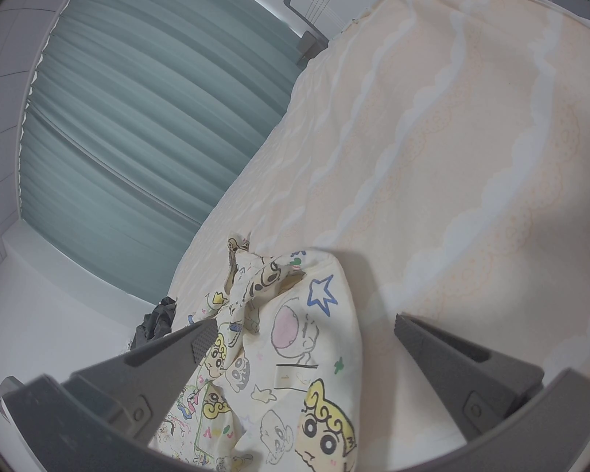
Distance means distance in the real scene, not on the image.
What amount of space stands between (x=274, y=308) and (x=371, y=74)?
0.759 ft

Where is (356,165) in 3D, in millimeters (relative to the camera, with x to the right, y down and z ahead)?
(54, -61, 154)

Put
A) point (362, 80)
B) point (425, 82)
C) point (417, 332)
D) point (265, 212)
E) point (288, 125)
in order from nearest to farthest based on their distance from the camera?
1. point (417, 332)
2. point (425, 82)
3. point (362, 80)
4. point (265, 212)
5. point (288, 125)

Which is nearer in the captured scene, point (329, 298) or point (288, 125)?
point (329, 298)

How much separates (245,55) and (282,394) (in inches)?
63.54

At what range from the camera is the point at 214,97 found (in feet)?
3.54

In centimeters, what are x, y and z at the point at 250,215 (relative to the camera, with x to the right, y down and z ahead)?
(-9.4, -4.3, 39.1)

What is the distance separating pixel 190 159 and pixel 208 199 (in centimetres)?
36.9

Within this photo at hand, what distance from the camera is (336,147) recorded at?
18.9cm

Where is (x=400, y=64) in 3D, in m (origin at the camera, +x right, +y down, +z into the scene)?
(0.091, -0.148, 0.111)

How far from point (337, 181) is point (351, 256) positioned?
0.262ft

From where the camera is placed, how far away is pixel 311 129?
0.936 feet

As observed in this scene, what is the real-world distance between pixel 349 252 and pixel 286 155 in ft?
0.94

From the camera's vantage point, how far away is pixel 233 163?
140.0cm

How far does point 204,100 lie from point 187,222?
3.407 ft

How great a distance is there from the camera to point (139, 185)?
1310 millimetres

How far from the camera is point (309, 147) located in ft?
0.90

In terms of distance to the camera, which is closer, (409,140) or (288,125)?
(409,140)

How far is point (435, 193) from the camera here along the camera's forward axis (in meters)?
0.09

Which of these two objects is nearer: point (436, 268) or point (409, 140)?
point (436, 268)

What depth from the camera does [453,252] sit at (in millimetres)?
74

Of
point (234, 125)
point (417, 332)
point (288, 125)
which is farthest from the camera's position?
point (234, 125)

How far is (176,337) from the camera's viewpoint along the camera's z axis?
0.212 feet
